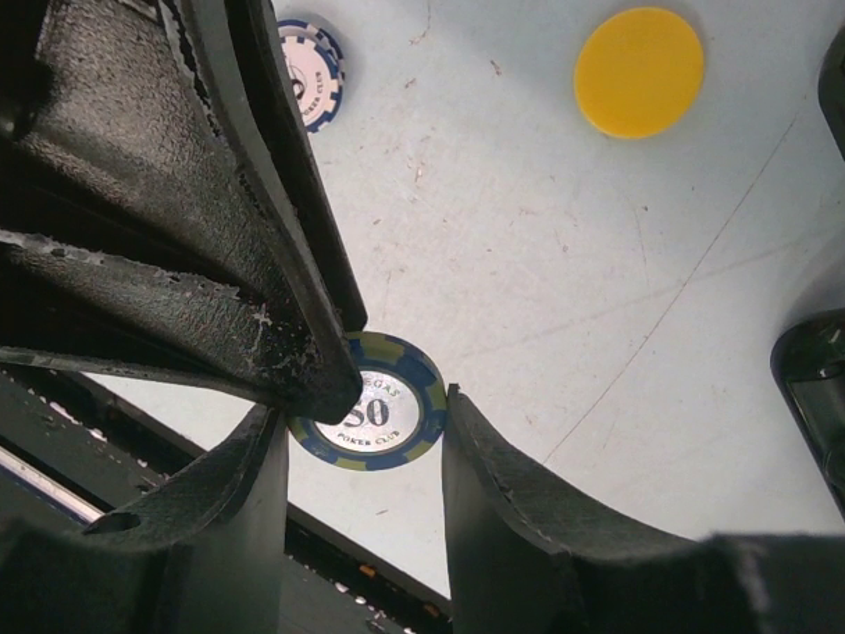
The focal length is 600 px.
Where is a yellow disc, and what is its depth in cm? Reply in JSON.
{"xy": [638, 68], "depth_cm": 24.4}
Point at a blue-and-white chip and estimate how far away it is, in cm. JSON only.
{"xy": [313, 68], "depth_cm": 25.4}
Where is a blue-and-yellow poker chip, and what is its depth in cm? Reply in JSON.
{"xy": [375, 413], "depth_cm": 14.2}
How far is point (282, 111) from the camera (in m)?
0.111
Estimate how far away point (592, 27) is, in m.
0.245
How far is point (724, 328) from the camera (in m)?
0.268
